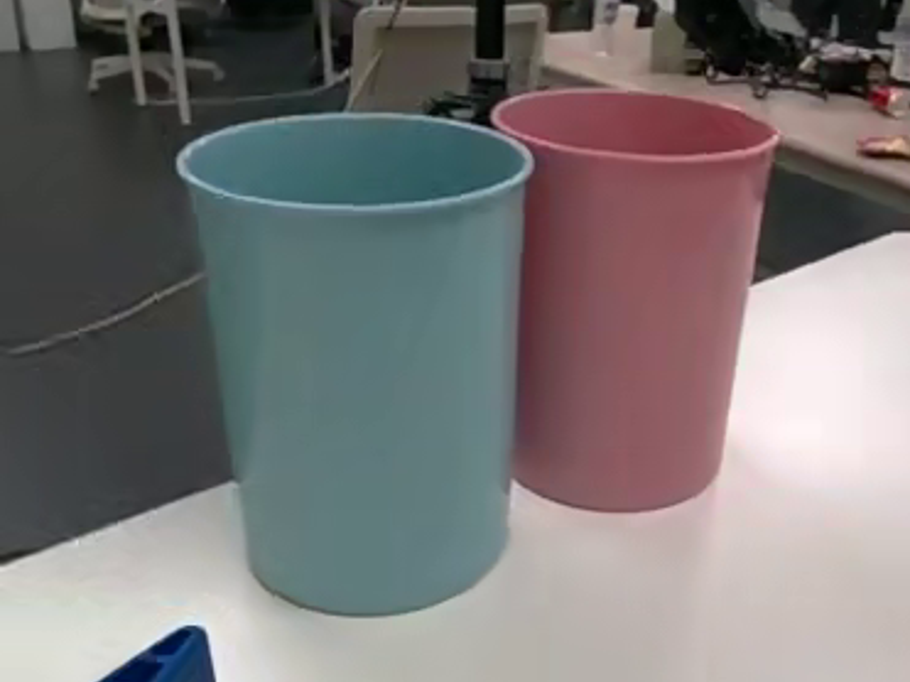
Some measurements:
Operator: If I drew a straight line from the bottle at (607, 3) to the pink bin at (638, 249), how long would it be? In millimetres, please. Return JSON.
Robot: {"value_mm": 2282}
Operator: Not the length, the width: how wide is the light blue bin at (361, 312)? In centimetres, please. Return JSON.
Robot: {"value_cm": 13.9}
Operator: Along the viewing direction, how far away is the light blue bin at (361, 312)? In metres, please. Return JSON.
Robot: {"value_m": 0.411}
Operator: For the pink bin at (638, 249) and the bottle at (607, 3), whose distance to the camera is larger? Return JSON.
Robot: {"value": "bottle"}
